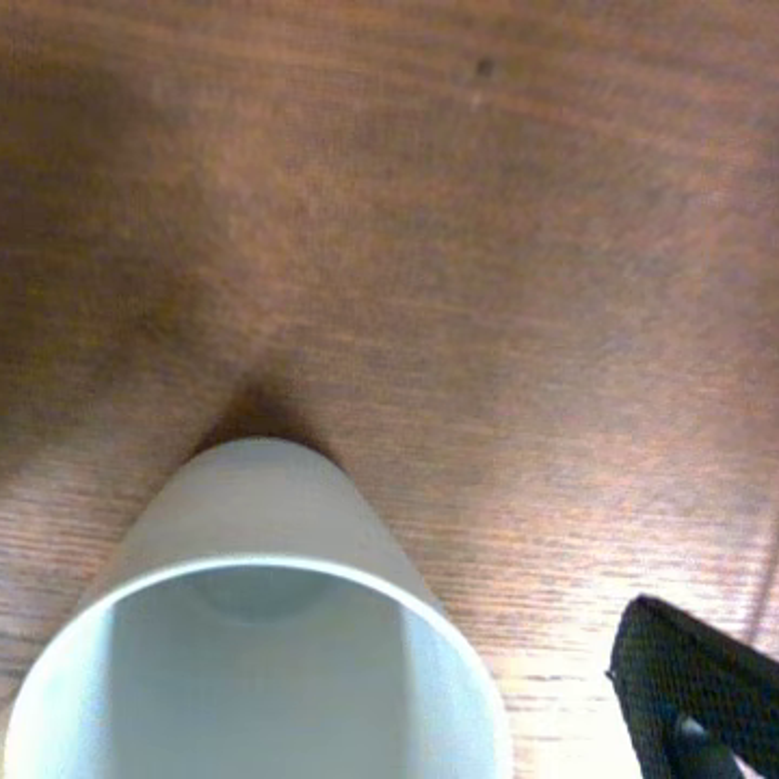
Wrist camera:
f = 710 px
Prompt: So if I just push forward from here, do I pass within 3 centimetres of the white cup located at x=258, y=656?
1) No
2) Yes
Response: 1)

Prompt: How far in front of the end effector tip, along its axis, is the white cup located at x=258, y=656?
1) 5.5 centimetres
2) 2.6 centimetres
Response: 1)

